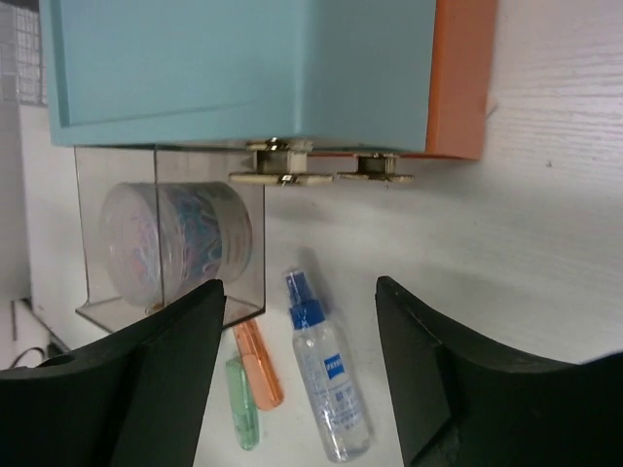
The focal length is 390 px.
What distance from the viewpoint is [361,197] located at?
252 millimetres

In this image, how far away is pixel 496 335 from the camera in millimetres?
208

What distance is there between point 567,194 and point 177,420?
0.189 meters

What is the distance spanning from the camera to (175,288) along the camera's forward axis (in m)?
0.171

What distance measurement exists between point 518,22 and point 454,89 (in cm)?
7.1

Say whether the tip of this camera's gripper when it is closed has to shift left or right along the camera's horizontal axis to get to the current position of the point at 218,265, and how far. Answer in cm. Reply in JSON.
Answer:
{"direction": "left", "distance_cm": 4.1}

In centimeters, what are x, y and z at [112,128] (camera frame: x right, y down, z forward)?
(-7.7, -4.1, 14.6)

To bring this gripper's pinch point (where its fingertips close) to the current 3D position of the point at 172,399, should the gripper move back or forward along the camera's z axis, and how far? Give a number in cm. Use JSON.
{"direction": "back", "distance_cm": 5.4}

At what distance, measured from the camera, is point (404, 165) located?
0.756 ft

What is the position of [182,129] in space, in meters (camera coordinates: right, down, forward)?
(-0.040, -0.033, 0.118)

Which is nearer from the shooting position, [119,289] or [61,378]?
[61,378]

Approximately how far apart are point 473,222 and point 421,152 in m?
0.083

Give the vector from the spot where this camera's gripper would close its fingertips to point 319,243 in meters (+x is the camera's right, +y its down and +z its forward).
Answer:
(0.010, -0.014, 0.129)

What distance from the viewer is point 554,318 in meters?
0.190

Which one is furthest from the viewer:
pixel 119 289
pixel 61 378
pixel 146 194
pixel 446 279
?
pixel 446 279

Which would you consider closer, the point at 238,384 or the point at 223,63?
the point at 223,63

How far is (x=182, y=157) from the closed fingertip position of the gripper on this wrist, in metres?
0.085

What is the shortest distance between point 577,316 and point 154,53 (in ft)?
0.702

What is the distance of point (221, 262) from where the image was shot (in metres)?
0.188

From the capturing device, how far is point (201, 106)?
11.4 centimetres

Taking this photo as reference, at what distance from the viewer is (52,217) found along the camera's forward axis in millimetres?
612

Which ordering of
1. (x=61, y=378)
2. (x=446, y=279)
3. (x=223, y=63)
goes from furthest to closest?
(x=446, y=279)
(x=223, y=63)
(x=61, y=378)

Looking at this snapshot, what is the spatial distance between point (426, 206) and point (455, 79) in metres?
0.086

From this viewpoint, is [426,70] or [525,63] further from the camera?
[525,63]

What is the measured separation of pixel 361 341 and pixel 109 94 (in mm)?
206

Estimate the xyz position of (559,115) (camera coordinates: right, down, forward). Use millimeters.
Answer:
(116, -57, 180)

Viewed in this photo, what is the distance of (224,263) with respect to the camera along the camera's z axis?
19.0cm
